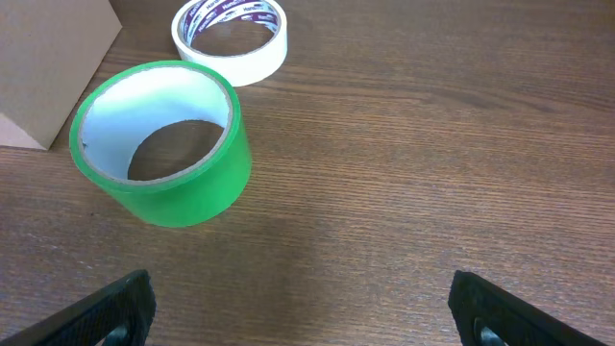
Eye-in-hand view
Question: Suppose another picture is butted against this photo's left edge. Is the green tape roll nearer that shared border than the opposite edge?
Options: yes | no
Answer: yes

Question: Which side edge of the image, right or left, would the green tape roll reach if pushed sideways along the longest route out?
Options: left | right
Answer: right

